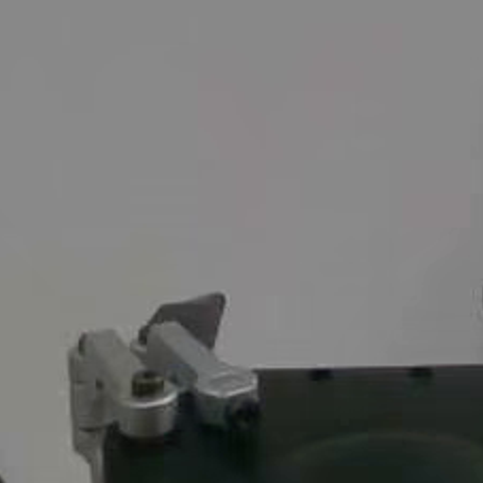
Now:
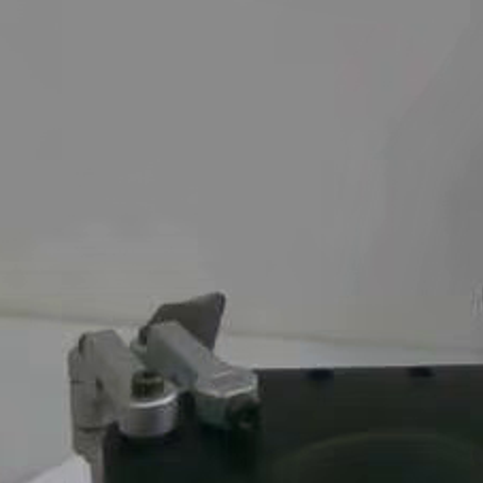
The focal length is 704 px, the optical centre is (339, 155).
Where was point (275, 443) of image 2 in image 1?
on the gripper
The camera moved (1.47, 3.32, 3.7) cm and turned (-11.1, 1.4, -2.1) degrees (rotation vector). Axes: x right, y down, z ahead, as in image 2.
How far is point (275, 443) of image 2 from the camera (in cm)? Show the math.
Same point in image 1: it moves with the camera, so can't triangulate
Depth by eye ~ 14.0 cm
